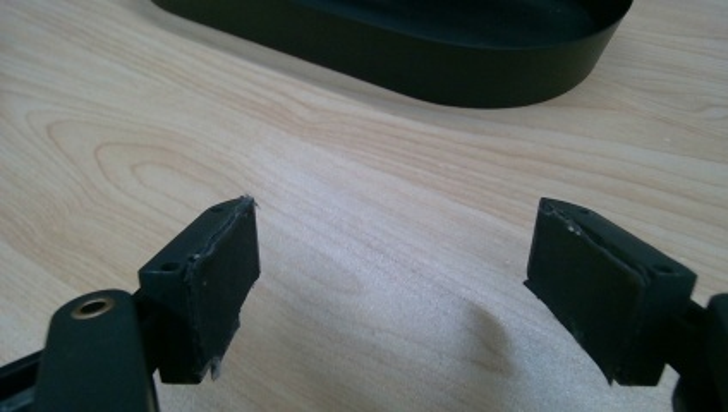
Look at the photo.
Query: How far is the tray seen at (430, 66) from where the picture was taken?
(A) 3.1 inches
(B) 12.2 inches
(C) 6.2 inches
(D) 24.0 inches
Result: (C)
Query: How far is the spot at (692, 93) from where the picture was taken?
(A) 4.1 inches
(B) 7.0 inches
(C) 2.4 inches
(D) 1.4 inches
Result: (B)
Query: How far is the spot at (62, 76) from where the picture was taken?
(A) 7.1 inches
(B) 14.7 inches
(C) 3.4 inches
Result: (A)
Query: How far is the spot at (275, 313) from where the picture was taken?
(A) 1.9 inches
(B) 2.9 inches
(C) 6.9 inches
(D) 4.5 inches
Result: (D)
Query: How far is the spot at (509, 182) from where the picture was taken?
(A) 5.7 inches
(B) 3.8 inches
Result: (A)
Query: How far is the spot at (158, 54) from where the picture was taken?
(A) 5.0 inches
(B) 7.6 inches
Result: (B)
